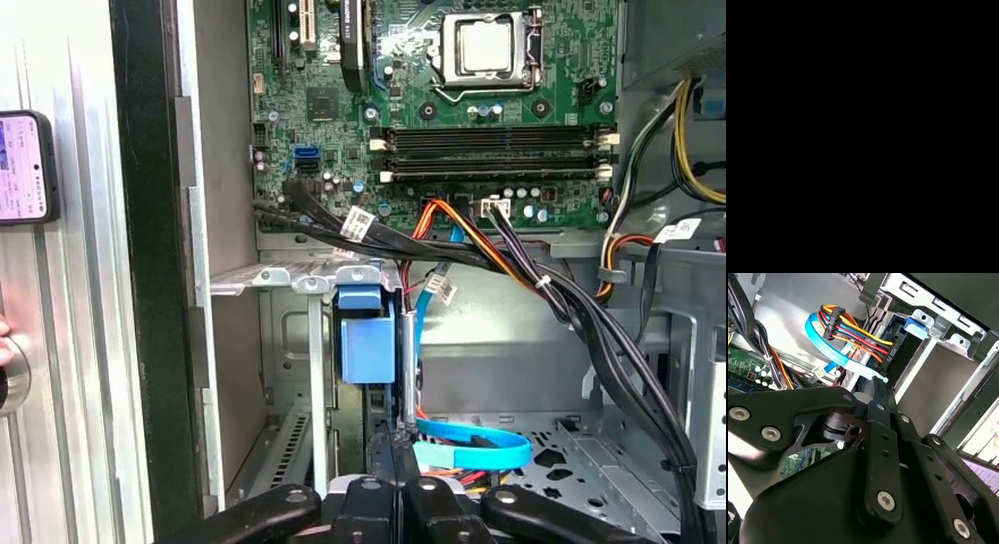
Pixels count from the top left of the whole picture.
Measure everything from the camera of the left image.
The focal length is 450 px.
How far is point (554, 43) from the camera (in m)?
0.293
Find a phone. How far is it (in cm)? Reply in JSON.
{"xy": [24, 163], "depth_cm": 31.8}
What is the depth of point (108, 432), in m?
0.358
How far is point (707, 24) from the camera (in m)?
0.226
